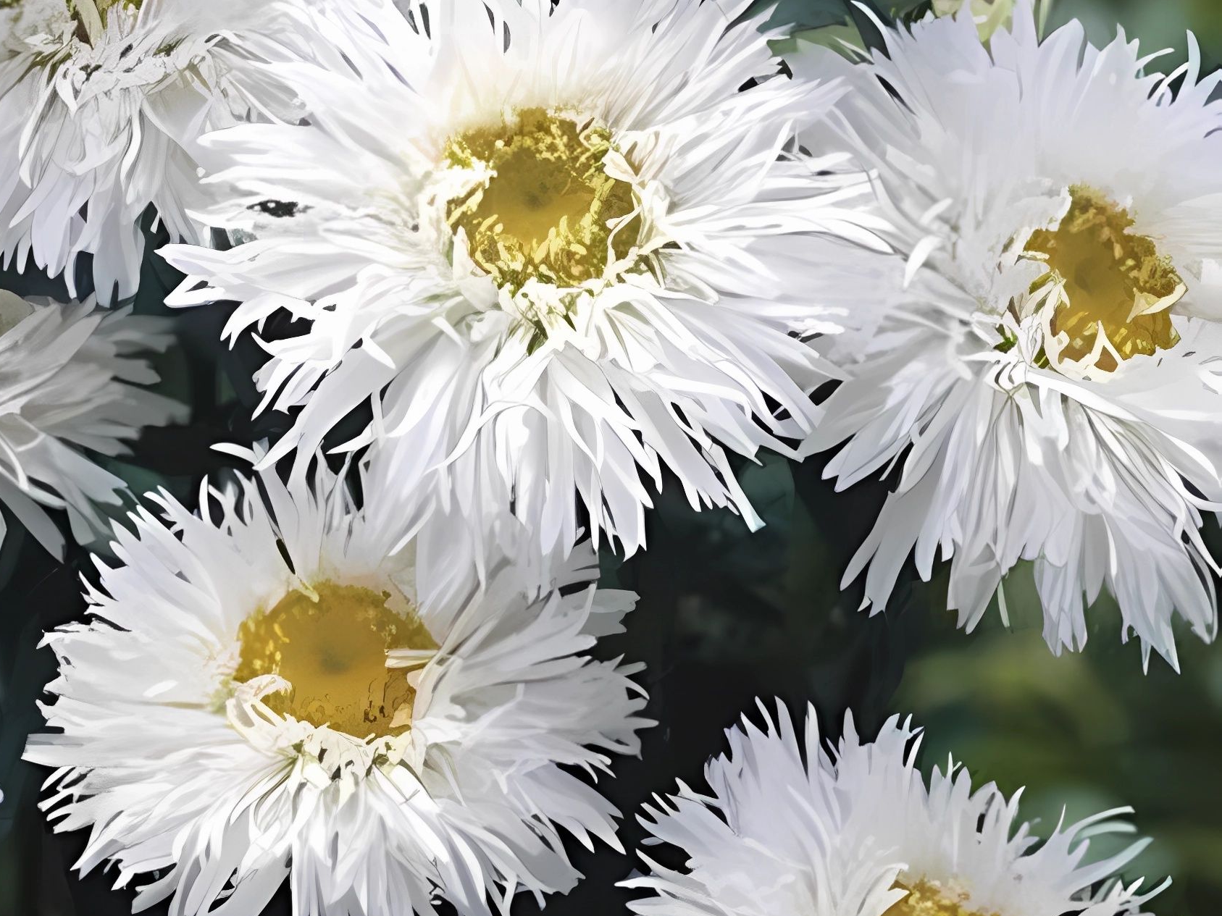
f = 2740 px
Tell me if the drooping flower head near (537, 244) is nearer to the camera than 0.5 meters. yes
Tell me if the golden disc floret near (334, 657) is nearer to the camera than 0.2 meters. no
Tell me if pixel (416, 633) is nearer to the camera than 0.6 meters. yes
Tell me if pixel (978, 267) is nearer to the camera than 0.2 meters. no
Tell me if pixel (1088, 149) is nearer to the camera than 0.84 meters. yes
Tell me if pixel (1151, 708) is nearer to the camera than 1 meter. yes
